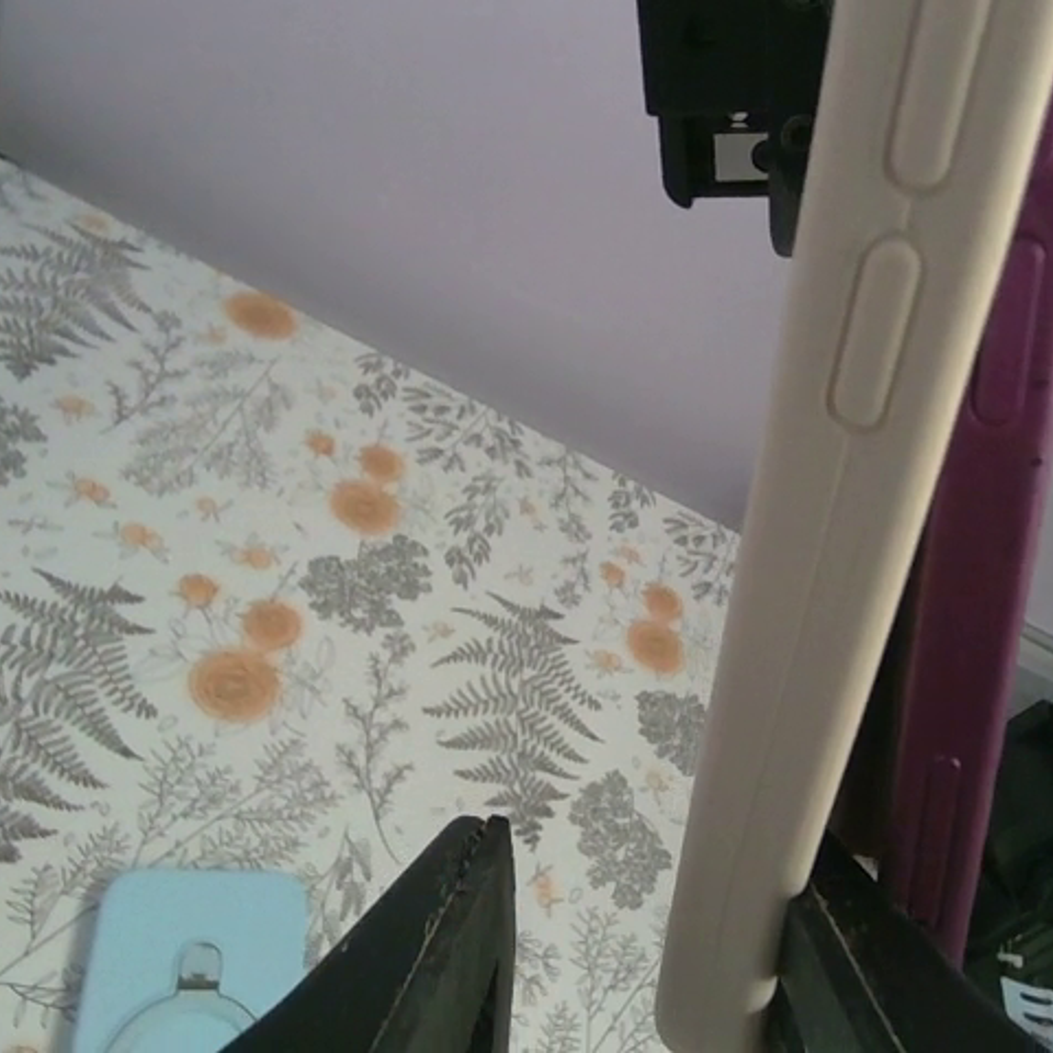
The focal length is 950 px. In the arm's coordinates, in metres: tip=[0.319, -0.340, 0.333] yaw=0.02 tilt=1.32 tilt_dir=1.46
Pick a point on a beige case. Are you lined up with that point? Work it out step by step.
Beige case: pixel (942, 64)
Where the gripper would land if lowered vertically: (638, 867)
Error right in the picture: about -0.017 m, ignoring height (the point only appears right of the landing spot because of the viewpoint)
Error up in the picture: about 0.005 m
Picture right, in the arm's axes = (cos(yaw), sin(yaw)) = (cos(0.02), sin(0.02)) = (1.000, 0.020)
Picture up, in the arm's axes = (-sin(yaw), cos(yaw)) = (-0.020, 1.000)
Move = error right * picture right + error up * picture up = -0.017 * (1.000, 0.020) + 0.005 * (-0.020, 1.000) = (-0.017, 0.005) m
Target = tip + move = (0.319, -0.340) + (-0.017, 0.005) = (0.302, -0.335) m
Length of the move = sqrt((-0.017)^2 + 0.005^2) = 0.018 m
Lined up (within 0.02 m)? 0.018 < 0.02, so yes
